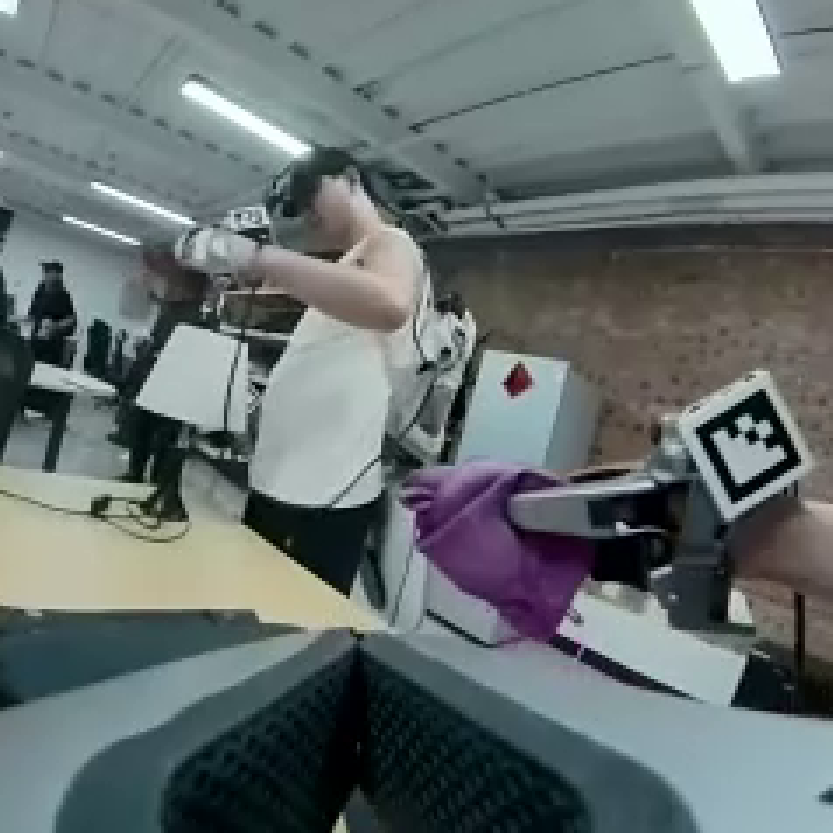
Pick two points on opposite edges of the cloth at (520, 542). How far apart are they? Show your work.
True span ≈ 14.1 cm
Opposite edges: (425, 469), (577, 587)
Apparent span = √((577 − 425)² + (587 − 469)²) = 192 px
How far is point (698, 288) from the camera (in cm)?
262.2
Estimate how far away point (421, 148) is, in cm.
341.1
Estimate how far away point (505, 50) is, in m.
2.32
